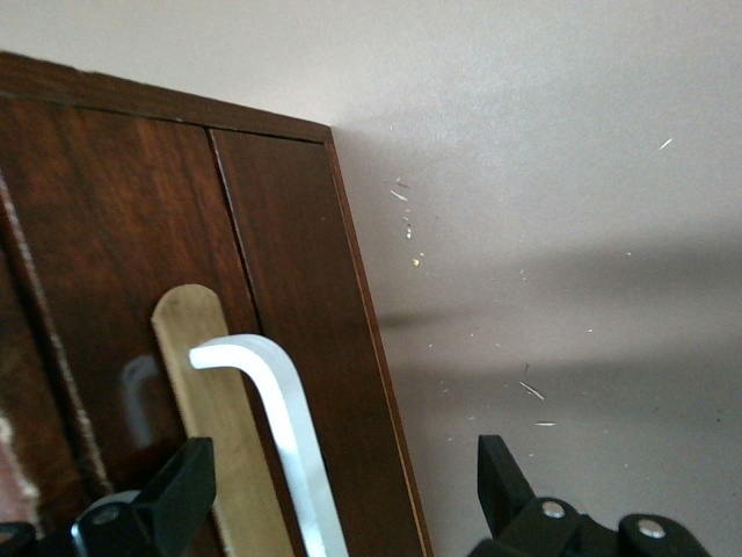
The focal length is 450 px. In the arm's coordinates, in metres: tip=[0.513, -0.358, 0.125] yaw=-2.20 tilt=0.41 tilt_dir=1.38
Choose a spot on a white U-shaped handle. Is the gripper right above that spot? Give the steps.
White U-shaped handle: at (278, 429)
Going straight down, the gripper lands at: (346, 453)
Gap right in the picture ≈ -0.013 m
Gap up in the picture ≈ 0.020 m
Picture right, in the arm's axes = (cos(yaw), sin(yaw)) = (cos(-2.20), sin(-2.20)) = (-0.589, -0.808)
Picture up, in the arm's axes = (-sin(yaw), cos(yaw)) = (0.808, -0.589)
Move = gap right × picture right + gap up × picture up = -0.013 × (-0.589, -0.808) + 0.020 × (0.808, -0.589) = (0.024, -0.001) m
Goal = tip + move = (0.513, -0.358) + (0.024, -0.001) = (0.537, -0.359) m
Distance to move = √(0.024² + (-0.001)²) = 0.024 m
Lined up (within 0.02 m)? 0.024 ≥ 0.02, so no
